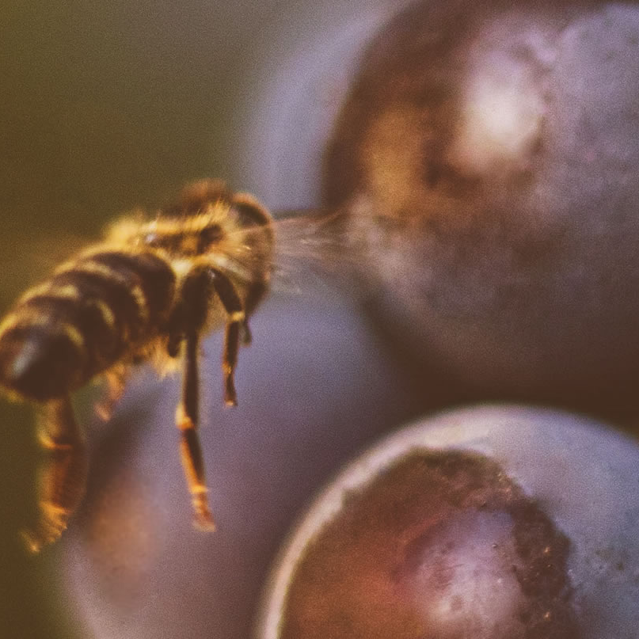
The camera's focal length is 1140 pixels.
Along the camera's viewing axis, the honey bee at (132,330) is 4 cm out.
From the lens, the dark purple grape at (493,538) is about 4 cm away.
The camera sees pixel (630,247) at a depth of 4 cm.
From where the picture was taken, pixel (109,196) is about 6 cm away.
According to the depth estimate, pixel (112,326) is 4 cm from the camera.
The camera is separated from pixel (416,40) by 4 cm.
